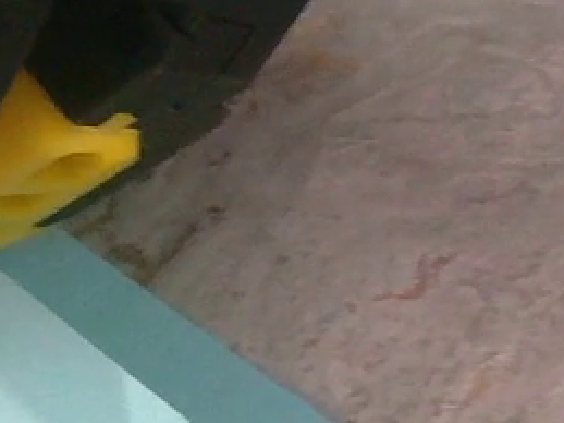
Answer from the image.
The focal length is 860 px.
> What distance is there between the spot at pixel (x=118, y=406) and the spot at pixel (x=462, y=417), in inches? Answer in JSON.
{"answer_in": 2.6}
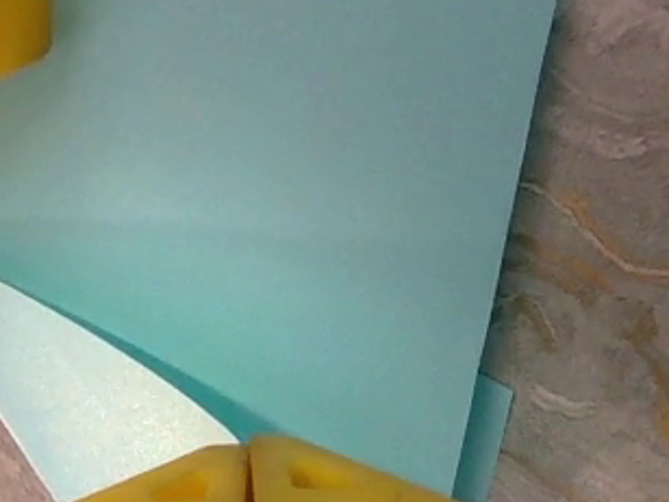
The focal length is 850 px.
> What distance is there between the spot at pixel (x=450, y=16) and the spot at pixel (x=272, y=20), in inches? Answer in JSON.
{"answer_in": 1.2}
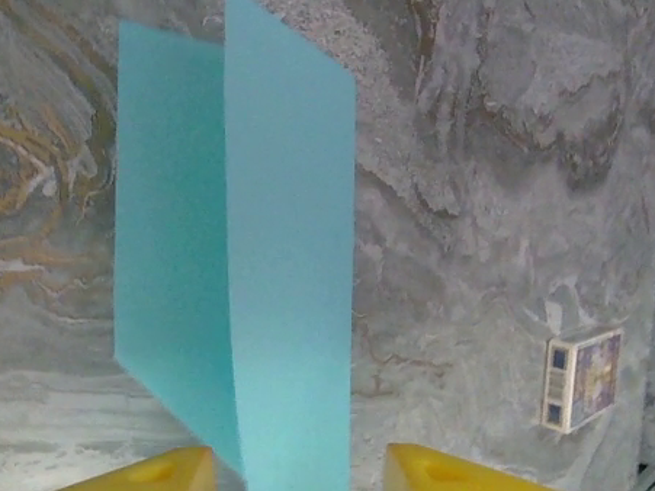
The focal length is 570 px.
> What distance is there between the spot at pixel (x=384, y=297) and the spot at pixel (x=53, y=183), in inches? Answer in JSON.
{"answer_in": 5.9}
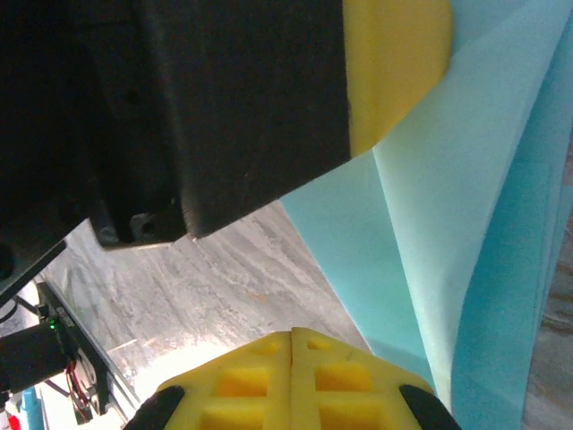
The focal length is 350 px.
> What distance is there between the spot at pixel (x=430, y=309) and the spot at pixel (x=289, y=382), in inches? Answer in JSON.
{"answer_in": 2.2}
